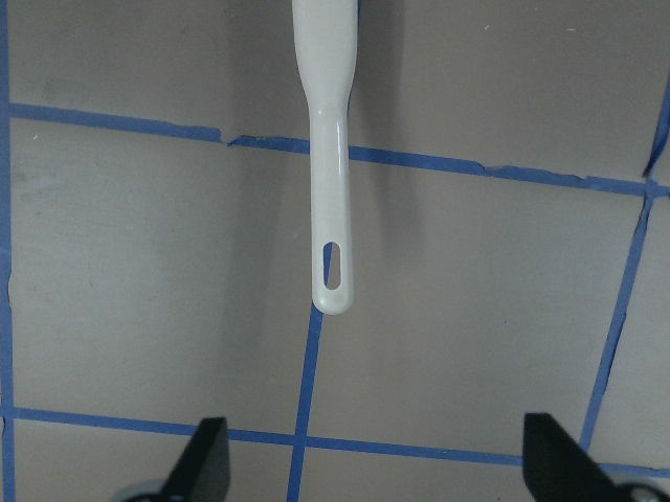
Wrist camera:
What's the distance between the gripper's fingertips and the brush handle near (325, 23)?

approximately 0.232 m

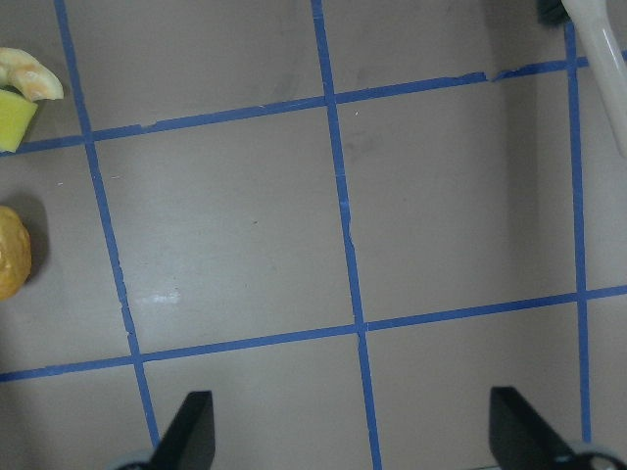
What's the distance between the gripper's fingertips and the brush handle?

approximately 0.373 m

